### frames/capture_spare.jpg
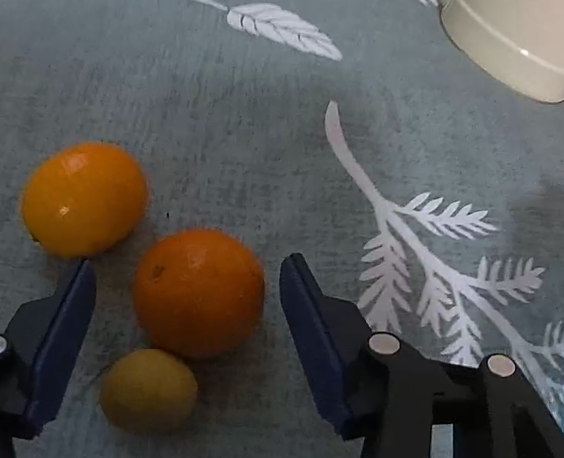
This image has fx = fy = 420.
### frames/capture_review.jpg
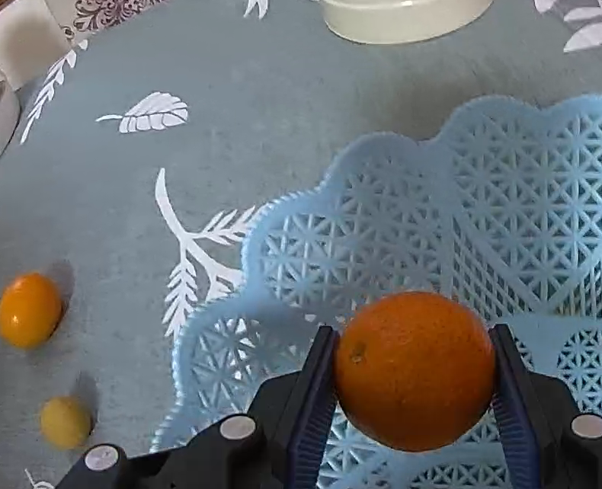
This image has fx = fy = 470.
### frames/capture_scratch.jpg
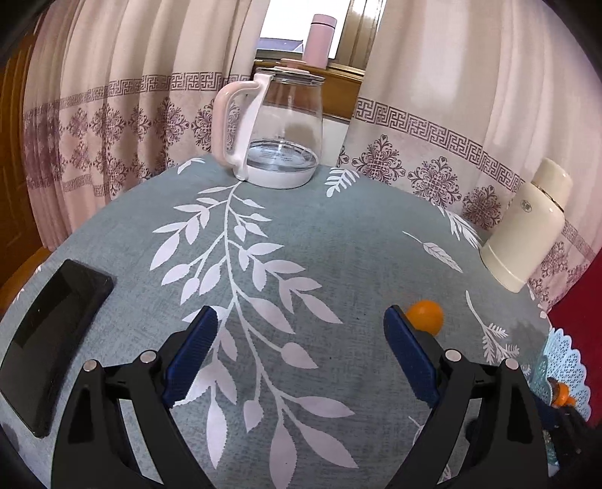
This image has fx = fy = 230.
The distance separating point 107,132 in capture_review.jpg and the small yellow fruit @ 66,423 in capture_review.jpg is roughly 218 millimetres.
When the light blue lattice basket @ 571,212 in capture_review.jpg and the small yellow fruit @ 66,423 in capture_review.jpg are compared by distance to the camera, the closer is the light blue lattice basket.
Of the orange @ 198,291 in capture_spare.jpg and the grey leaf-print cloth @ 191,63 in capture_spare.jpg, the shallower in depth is the orange.
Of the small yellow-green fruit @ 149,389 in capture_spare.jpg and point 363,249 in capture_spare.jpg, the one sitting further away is point 363,249 in capture_spare.jpg.
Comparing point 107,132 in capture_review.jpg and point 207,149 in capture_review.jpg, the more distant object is point 107,132 in capture_review.jpg.
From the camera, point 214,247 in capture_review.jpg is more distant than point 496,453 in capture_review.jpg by 96 millimetres.
